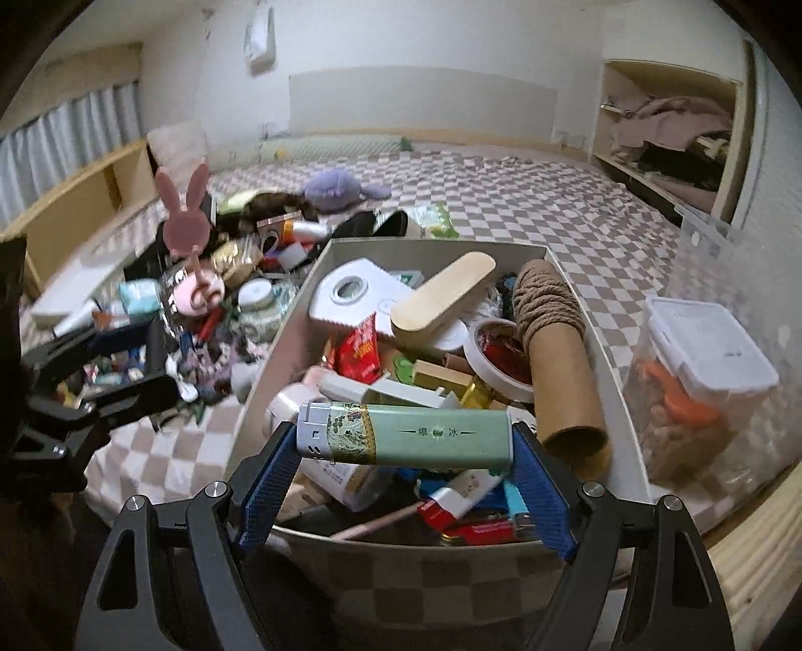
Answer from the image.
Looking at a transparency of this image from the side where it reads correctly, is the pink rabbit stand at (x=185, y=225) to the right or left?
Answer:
left
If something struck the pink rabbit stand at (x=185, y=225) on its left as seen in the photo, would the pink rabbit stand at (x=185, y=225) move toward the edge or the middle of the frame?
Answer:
the middle
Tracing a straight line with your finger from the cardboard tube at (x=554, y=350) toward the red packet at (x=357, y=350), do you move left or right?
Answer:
left
